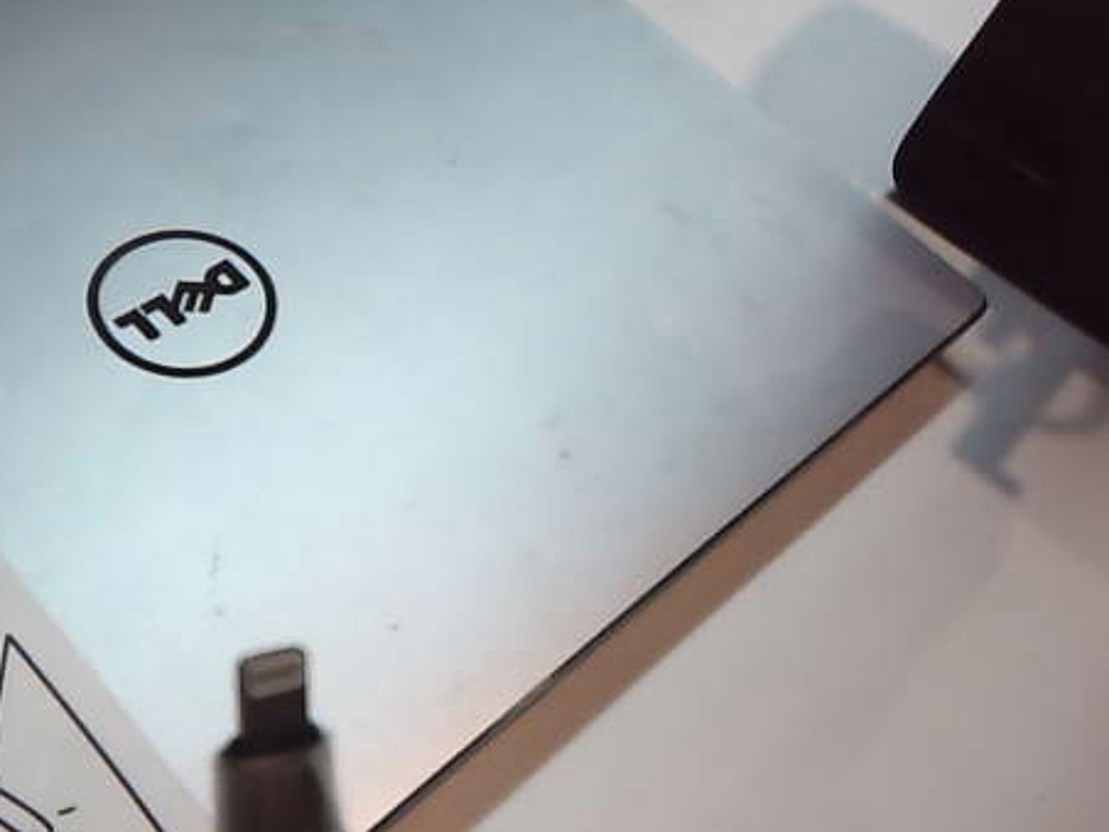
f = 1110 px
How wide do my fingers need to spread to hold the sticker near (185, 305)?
40 millimetres
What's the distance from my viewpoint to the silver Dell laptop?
248 millimetres
